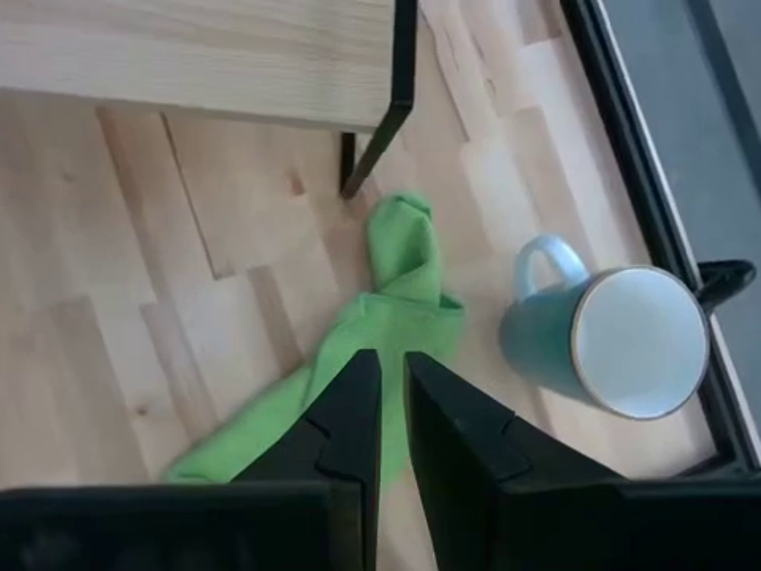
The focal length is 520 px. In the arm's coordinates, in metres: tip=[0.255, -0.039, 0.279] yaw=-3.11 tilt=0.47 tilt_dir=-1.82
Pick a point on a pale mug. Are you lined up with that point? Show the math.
Pale mug: at (611, 337)
Going straight down, the gripper lands at: (319, 346)
Error right in the picture ≈ 0.168 m
Error up in the picture ≈ 0.006 m
Picture right, in the arm's axes = (cos(yaw), sin(yaw)) = (cos(-3.11), sin(-3.11)) = (-1.000, -0.032)
Picture up, in the arm's axes = (-sin(yaw), cos(yaw)) = (0.032, -1.000)
Move = error right × picture right + error up × picture up = 0.168 × (-1.000, -0.032) + 0.006 × (0.032, -1.000) = (-0.168, -0.011) m
Goal = tip + move = (0.255, -0.039) + (-0.168, -0.011) = (0.087, -0.050) m
Distance to move = √((-0.168)² + (-0.011)²) = 0.168 m
Lined up (within 0.02 m)? 0.168 ≥ 0.02, so no
